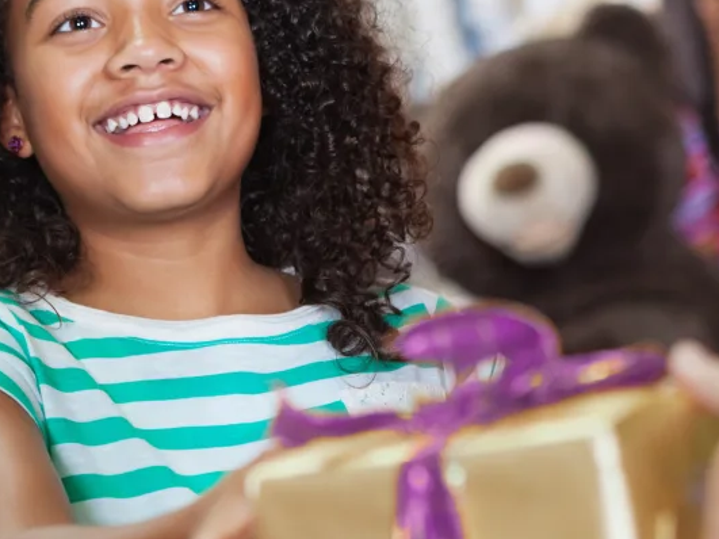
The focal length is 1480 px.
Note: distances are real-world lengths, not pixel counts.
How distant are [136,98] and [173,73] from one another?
0.04 feet

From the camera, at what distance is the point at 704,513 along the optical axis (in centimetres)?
24

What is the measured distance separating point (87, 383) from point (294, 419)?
0.49 ft

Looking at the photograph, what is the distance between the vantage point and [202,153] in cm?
39

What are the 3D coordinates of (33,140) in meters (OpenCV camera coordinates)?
(-0.09, -0.04, 0.41)

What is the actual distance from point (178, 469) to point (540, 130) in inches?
14.8

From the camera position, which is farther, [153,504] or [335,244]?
[335,244]

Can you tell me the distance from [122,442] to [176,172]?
0.07 m

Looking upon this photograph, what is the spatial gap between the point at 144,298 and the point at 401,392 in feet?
0.25

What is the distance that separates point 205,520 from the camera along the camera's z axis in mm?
262

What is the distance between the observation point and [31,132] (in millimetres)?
410

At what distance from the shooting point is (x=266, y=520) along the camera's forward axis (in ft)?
0.80

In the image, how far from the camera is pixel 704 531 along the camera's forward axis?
235mm

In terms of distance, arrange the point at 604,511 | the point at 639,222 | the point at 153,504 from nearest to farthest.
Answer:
the point at 604,511
the point at 153,504
the point at 639,222

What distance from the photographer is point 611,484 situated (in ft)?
0.73

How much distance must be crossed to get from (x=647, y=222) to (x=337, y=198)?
381 millimetres

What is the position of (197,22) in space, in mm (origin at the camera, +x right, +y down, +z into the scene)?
(-42, -64, 386)

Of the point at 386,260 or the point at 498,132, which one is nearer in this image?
the point at 386,260

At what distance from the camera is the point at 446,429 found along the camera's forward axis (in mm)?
245

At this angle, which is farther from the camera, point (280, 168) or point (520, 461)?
point (280, 168)

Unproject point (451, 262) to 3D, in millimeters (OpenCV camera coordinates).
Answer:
(50, -4, 804)

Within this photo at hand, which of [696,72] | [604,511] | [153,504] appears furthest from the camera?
[696,72]

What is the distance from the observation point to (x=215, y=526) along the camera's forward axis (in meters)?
0.26
